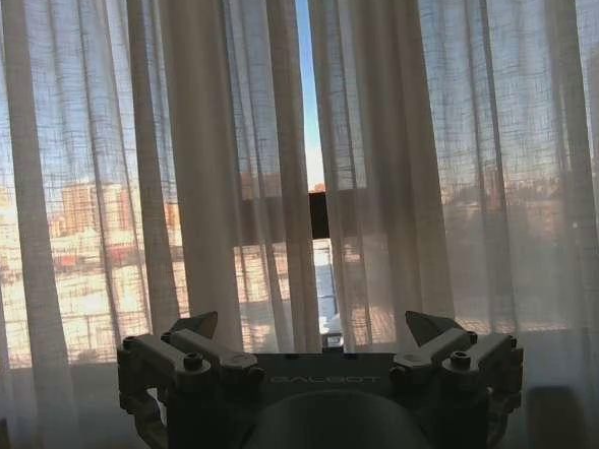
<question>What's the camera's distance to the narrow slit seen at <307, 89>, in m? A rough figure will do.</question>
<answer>5.0</answer>
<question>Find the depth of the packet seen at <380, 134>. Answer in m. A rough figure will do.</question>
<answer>Not in this picture</answer>
